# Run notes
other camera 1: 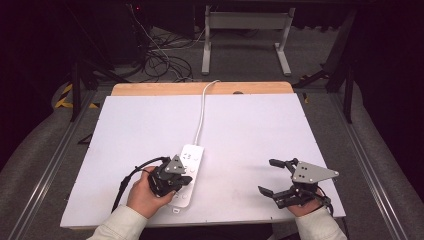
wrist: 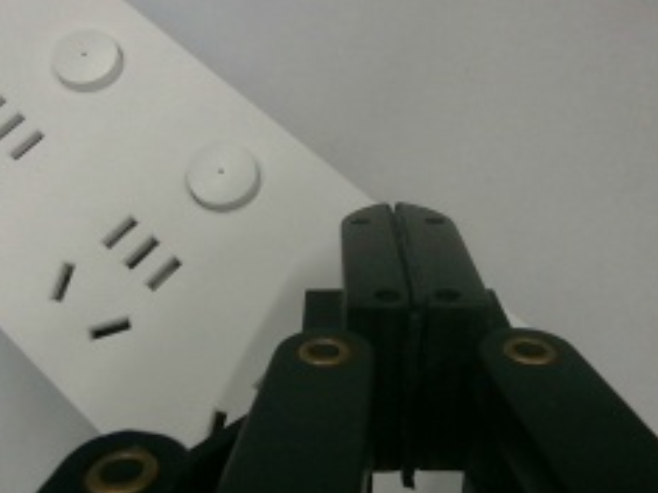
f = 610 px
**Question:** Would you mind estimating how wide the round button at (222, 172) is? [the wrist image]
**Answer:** About 1.5 cm.

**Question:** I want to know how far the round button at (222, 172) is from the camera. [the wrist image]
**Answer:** Close to 12.4 cm.

